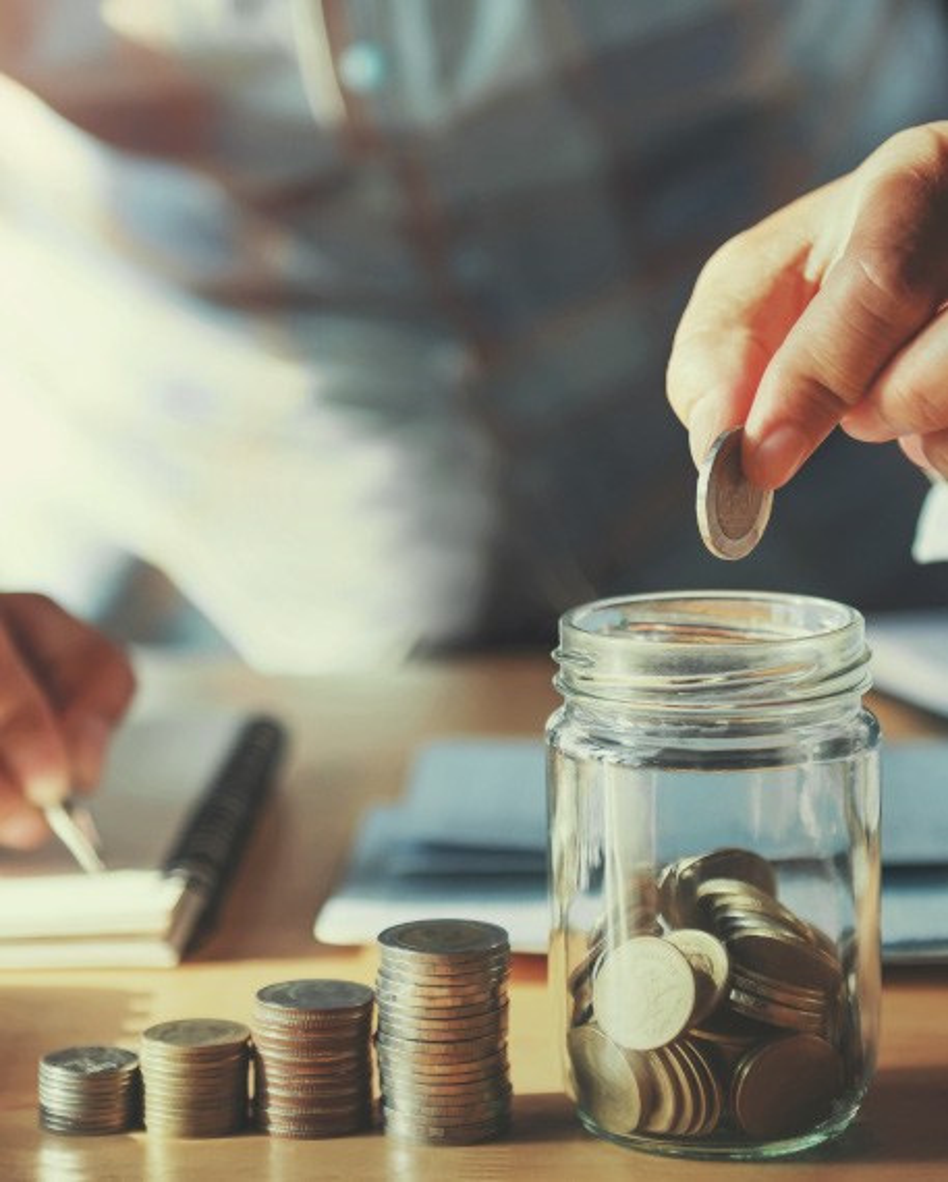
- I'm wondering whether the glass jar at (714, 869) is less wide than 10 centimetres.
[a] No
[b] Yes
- [b]
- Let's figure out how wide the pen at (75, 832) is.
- 0.9 centimetres
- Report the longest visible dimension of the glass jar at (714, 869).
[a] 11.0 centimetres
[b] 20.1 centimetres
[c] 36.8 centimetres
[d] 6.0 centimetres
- [a]
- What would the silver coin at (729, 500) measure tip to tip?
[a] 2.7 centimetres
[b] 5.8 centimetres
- [a]
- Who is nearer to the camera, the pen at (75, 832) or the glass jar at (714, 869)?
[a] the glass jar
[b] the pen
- [a]
